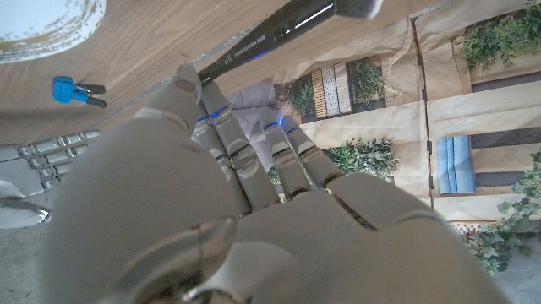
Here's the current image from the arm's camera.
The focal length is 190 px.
> Depth reading at point (58,112) (cm)?
Approximately 39.5 cm.
> Say the depth of point (374,83). Measure in cm.
Depth: 45.9 cm.
> Depth to point (78,26), please. Measure in cm.
Roughly 18.8 cm.
